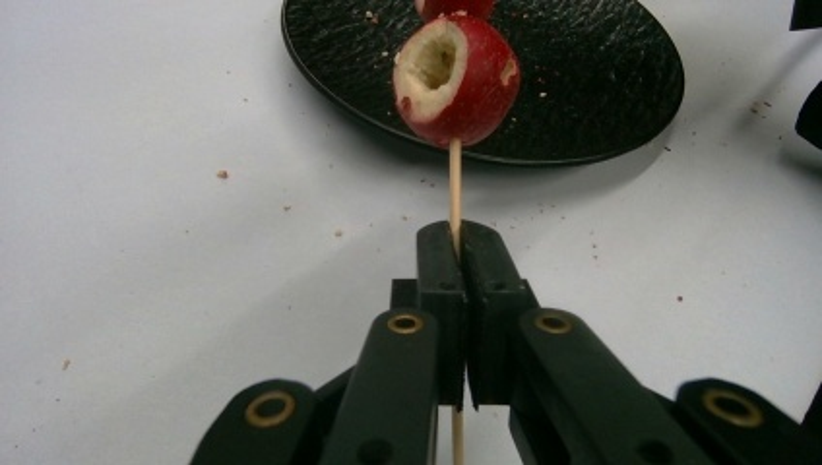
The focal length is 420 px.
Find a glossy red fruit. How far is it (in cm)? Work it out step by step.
Pixel: (454, 62)
Opposite edges: (410, 126), (501, 35)
Span in pixels = √((501 − 410)² + (126 − 35)²) = 129 px
Real span ≈ 2.7 cm
Distance from the camera = focal length × real span ÷ span in pixels = 420 × 2.7 ÷ 129 = 8.8 cm
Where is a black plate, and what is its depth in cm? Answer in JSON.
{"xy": [598, 101], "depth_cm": 20.7}
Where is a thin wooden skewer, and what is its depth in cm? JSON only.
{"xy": [454, 148], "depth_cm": 9.9}
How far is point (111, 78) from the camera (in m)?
0.199
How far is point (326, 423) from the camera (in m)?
0.063
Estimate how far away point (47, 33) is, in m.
0.213
